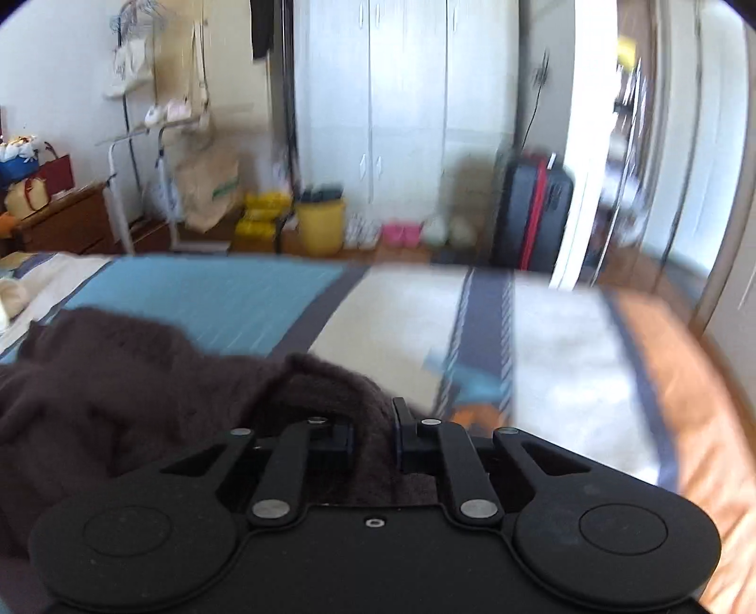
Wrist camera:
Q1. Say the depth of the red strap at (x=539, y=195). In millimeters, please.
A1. 864 millimeters.

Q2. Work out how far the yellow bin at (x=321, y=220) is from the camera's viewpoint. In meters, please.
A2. Its depth is about 1.419 meters.

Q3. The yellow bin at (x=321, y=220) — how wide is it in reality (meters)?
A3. 0.196 meters wide.

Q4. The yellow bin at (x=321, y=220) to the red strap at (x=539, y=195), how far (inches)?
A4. About 34.8 inches.

